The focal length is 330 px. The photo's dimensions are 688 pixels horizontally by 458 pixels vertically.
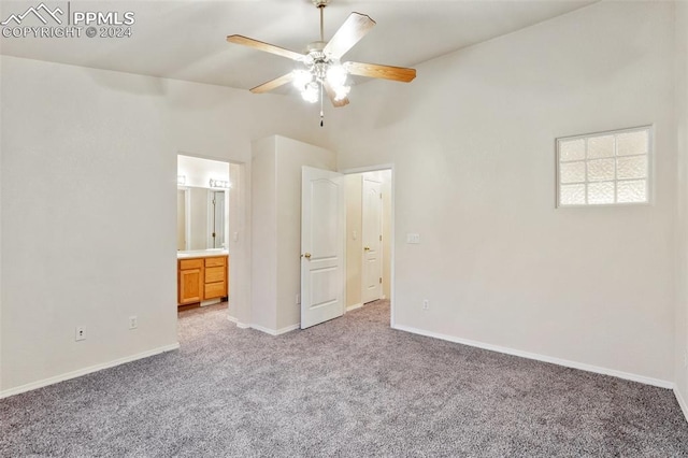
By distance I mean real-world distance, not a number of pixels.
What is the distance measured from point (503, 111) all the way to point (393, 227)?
5.74ft

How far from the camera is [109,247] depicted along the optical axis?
308cm

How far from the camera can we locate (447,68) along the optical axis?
3729 millimetres

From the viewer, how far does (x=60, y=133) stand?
281cm

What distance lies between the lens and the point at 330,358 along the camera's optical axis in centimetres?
323

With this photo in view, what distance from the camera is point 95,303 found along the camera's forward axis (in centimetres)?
301

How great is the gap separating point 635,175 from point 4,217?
201 inches

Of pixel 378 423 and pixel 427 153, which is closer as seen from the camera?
pixel 378 423

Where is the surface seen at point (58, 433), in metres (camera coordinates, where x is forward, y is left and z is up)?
(2.07, 1.79, -1.28)

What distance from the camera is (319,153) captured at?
14.9 ft

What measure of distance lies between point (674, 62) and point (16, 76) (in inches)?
202

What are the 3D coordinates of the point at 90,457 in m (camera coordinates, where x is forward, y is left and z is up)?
(1.85, 1.42, -1.28)

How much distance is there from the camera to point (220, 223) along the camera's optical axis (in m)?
6.05

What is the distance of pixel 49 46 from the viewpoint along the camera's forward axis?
8.37 feet

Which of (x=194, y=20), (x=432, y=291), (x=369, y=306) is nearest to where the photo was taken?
(x=194, y=20)

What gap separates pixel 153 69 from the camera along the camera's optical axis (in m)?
3.18

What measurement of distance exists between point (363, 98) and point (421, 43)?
1.25m

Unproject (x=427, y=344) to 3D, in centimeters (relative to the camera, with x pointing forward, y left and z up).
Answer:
(362, -92, -127)

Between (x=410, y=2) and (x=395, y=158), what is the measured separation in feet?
5.96

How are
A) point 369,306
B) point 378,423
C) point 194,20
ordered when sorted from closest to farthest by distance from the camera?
1. point 378,423
2. point 194,20
3. point 369,306

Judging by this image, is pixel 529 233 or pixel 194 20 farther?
pixel 529 233

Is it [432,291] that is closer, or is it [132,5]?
[132,5]

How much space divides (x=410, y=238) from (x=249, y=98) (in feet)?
8.82
